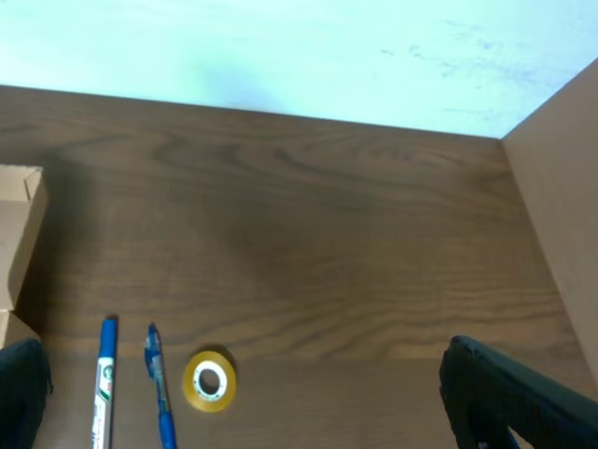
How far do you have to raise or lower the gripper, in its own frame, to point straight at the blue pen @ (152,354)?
Move the gripper 228 millimeters down.
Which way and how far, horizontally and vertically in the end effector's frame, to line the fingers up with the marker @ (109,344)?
Move 137 millimeters left and 212 millimeters down.
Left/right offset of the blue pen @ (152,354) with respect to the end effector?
95 millimeters left, more or less.
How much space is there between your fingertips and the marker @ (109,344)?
roughly 354 millimeters
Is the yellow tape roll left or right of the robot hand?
Left!
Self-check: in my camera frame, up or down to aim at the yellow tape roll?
The answer is down.
